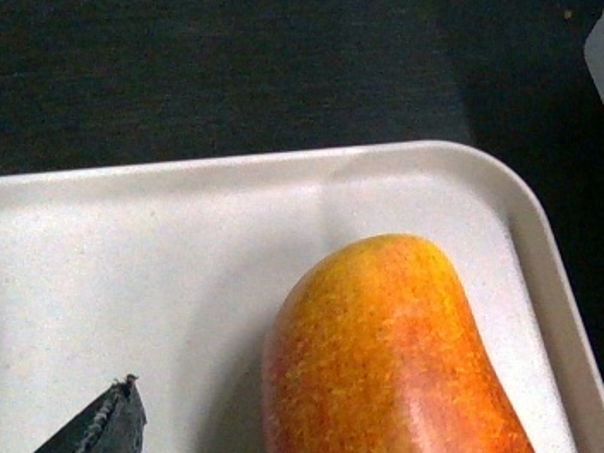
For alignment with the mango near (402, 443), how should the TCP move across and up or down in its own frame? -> left: 0.1 cm / down: 2.7 cm
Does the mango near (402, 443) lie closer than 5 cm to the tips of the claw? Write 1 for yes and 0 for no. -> 1
